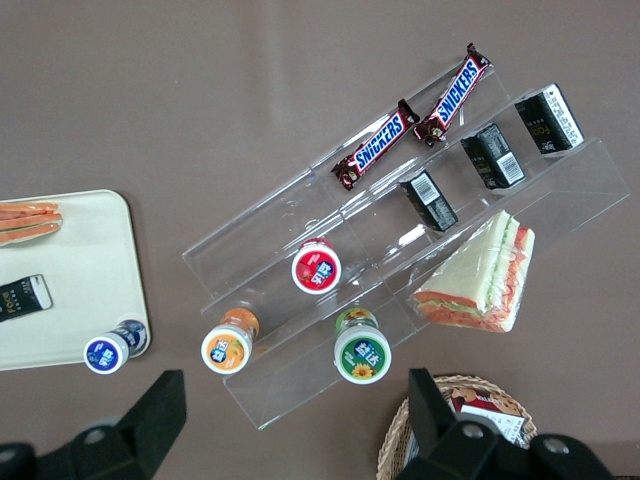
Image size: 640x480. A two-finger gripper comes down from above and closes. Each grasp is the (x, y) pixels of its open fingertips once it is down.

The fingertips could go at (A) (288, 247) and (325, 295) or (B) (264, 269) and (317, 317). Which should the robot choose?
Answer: A

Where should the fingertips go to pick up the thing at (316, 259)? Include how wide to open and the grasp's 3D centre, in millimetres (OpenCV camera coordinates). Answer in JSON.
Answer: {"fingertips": [[285, 259], [348, 270]], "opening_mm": 75, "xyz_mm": [-9, 29, 457]}

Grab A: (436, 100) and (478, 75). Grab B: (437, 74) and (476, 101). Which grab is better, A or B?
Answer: B

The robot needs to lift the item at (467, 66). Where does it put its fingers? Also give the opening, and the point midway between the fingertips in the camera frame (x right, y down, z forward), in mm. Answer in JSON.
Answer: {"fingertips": [[435, 89], [464, 109]], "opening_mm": 50, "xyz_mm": [179, -201, 547]}

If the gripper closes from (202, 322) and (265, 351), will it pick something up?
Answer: Yes

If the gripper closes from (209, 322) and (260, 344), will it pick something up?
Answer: Yes

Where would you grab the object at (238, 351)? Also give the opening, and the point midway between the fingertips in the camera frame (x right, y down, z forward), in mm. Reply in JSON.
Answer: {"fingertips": [[204, 324], [258, 357]], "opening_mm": 76, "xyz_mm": [-113, 122, 468]}

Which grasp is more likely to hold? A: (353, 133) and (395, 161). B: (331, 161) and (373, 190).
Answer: A

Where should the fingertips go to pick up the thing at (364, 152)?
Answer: [[361, 134], [387, 160]]

